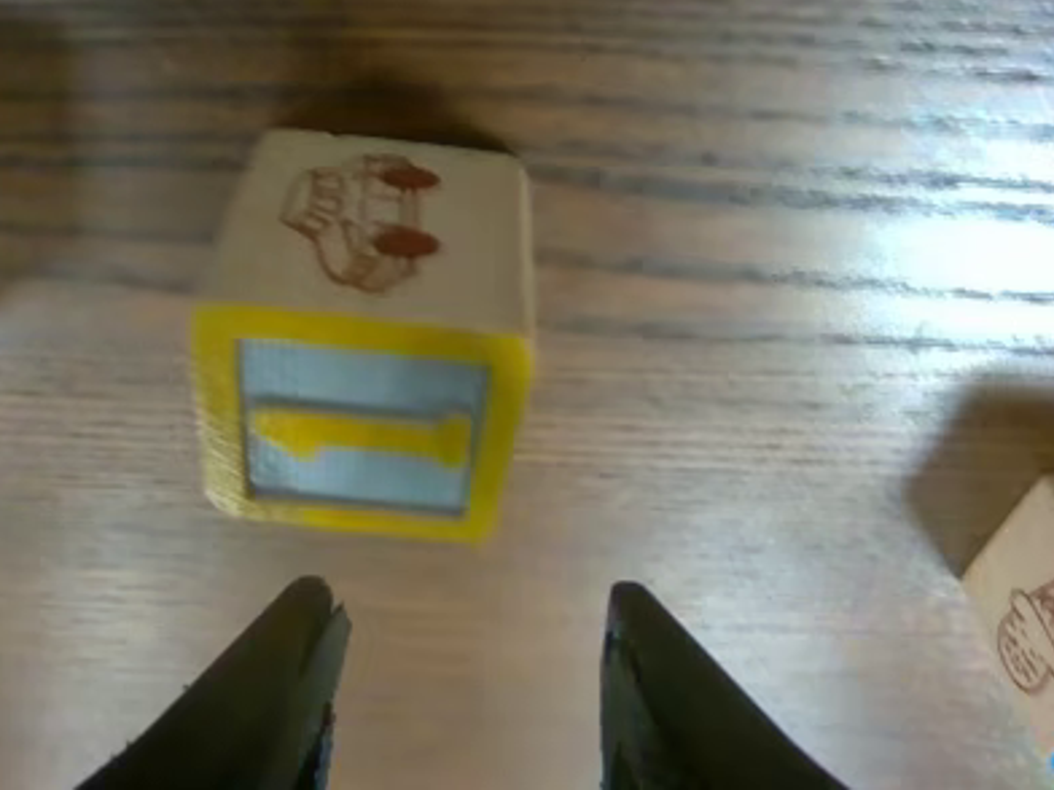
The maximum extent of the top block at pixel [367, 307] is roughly 1.6 in.
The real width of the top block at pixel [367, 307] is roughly 1.2 in.
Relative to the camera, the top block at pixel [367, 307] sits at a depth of 3.0 in.
